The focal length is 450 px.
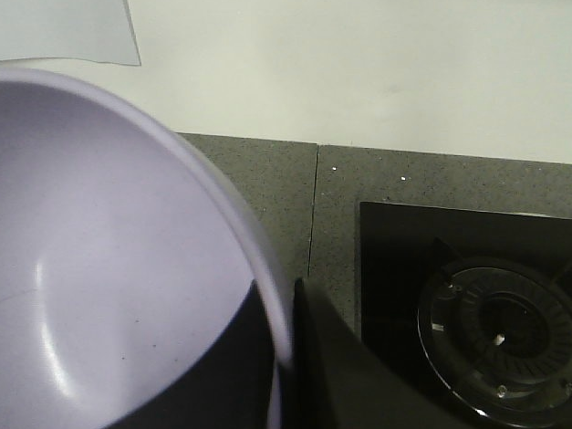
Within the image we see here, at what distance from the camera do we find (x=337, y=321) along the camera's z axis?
94 millimetres

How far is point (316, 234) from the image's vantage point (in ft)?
1.787

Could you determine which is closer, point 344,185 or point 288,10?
point 288,10

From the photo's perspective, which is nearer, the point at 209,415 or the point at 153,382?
the point at 209,415

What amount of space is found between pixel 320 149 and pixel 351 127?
53mm

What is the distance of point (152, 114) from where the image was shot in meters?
0.647

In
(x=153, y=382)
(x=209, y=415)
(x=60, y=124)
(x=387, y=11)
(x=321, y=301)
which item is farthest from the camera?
(x=387, y=11)

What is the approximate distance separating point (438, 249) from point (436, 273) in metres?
0.035

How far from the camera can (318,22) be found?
0.517 metres

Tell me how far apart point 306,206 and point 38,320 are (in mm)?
423

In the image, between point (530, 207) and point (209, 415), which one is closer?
point (209, 415)

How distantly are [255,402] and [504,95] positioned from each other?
1.954 ft

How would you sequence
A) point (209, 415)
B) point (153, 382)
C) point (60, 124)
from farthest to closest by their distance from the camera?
point (153, 382)
point (60, 124)
point (209, 415)

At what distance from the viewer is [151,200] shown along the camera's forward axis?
0.155 m

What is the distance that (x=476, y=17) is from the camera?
1.612 ft

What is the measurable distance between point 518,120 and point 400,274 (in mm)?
270

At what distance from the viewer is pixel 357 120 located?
2.045 ft

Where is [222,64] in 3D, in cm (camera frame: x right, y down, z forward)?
(-8.1, -19.2, 57.3)

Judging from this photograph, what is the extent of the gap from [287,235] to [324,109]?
7.49 inches

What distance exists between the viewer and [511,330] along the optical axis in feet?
1.490

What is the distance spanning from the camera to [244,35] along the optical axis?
53.8 centimetres

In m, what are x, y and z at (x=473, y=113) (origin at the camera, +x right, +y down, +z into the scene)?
(0.246, -0.133, 0.593)

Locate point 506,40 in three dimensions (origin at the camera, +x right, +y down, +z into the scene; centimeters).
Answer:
(24.8, -19.6, 50.6)
